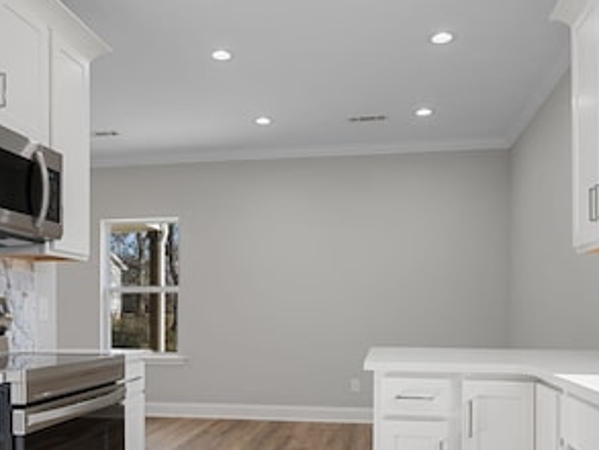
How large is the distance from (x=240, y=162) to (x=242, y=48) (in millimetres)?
2608

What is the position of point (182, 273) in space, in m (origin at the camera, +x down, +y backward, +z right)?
(0.52, -6.38, -1.23)

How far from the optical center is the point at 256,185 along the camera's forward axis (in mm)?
6335

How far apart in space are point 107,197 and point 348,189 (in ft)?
8.52

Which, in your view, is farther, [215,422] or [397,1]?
[215,422]

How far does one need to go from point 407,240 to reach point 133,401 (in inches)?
145

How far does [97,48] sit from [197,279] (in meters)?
3.37

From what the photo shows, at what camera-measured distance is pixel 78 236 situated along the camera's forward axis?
3085mm

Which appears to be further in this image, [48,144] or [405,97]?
[405,97]

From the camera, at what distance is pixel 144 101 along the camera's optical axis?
4.80 m

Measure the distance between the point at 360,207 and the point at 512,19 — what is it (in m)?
2.86

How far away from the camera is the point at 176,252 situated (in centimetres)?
647

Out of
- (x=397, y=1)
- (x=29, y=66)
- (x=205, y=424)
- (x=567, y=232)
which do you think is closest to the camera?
(x=29, y=66)

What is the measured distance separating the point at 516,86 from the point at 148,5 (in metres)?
2.65

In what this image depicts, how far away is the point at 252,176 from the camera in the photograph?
20.8 ft

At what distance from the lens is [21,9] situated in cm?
269

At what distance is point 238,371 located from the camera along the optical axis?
609 centimetres

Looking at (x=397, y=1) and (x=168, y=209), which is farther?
(x=168, y=209)

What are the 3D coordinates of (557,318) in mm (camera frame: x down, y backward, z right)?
(658, -4203, 1783)

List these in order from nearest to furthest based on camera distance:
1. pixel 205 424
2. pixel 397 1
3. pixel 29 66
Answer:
1. pixel 29 66
2. pixel 397 1
3. pixel 205 424

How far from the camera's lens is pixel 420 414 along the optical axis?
2.34 m

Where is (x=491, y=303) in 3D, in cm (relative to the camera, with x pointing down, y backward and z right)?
(77, -582, 184)

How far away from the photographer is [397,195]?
20.0 ft
